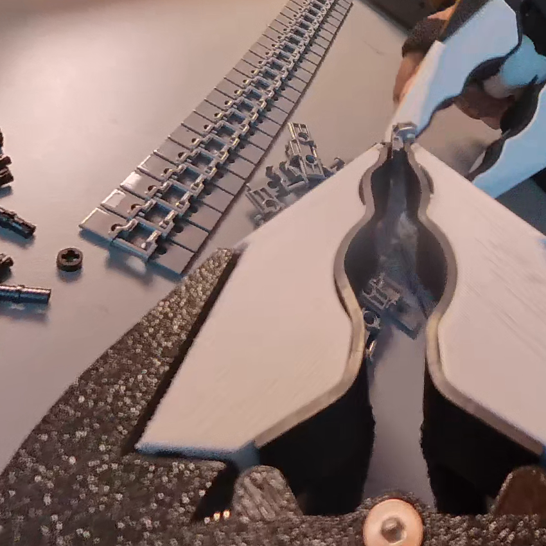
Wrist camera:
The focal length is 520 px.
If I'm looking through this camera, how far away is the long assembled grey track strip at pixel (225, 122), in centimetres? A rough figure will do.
25cm
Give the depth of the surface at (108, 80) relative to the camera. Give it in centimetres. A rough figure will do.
25cm
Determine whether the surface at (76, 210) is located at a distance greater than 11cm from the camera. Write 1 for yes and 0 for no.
1
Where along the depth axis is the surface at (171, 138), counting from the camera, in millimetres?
243mm
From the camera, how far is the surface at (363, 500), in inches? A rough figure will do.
7in
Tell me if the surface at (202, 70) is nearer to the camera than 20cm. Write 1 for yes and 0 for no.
0
